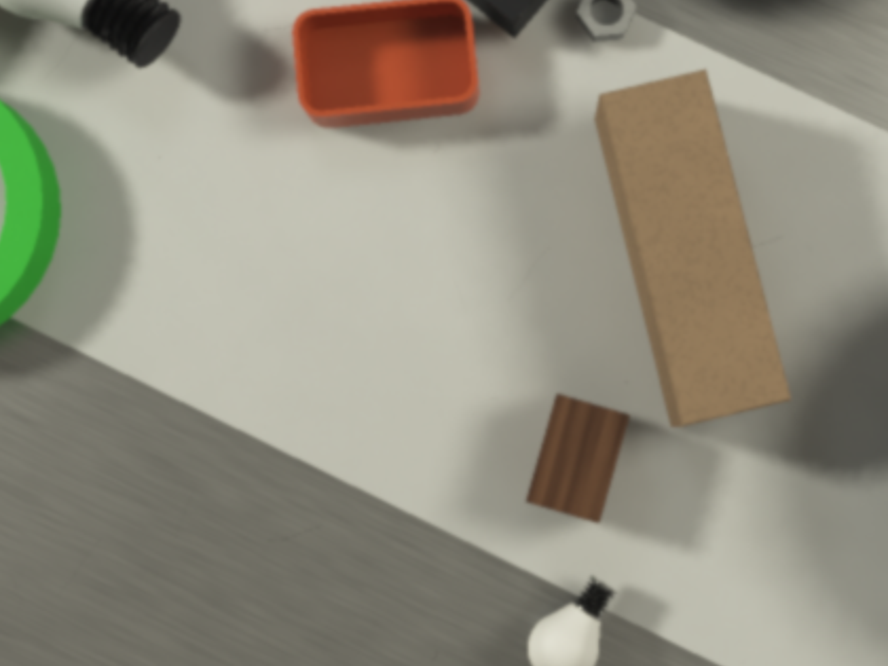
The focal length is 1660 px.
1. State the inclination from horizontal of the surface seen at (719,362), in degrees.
0
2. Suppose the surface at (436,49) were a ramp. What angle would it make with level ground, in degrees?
0
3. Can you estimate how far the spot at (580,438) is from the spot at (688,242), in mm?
79
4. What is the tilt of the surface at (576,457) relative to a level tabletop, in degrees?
0
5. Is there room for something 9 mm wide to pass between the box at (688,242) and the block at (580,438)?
Yes.
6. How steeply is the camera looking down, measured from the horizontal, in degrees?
85
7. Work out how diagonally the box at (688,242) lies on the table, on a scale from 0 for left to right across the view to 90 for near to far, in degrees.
77
